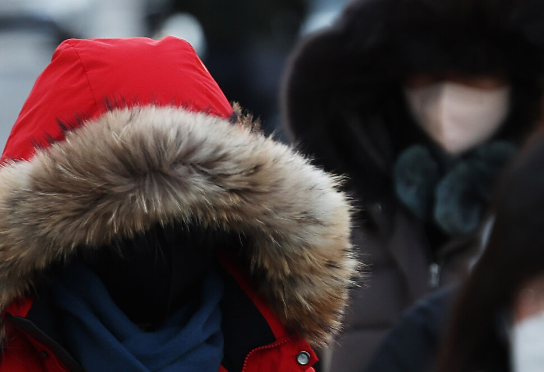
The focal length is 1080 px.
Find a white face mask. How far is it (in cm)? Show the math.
Position in the image: (458, 113)
Endpoints: (410, 110), (505, 115)
Apparent size = √((505 − 410)² + (115 − 110)²) = 95 px
Actual size ≈ 13.0 cm
Depth = focal length × actual size / apparent size = 1080 × 13.0 / 95 = 147.8 cm
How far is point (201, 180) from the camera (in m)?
1.058
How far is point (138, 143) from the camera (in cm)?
105.0
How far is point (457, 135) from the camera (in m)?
1.475
